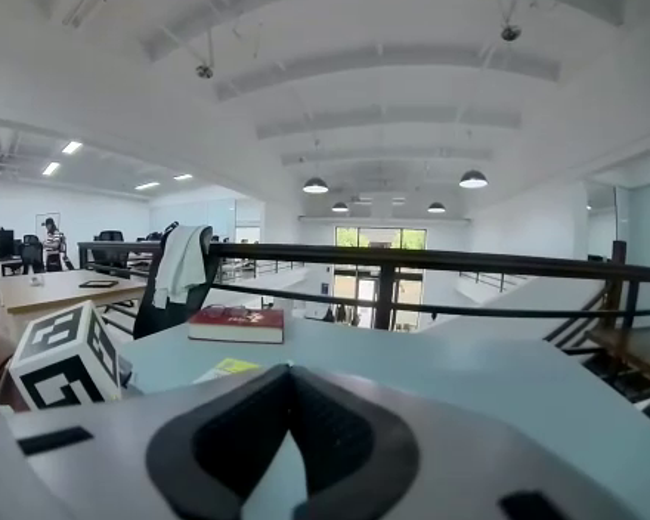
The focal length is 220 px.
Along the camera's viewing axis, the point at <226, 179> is 402 cm out.
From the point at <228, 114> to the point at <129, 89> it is 211 cm.
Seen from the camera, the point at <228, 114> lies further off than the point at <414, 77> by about 76 cm.
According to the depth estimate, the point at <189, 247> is 94 cm from the camera.
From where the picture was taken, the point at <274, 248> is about 100 cm away.
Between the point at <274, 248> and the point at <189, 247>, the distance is 41 cm.
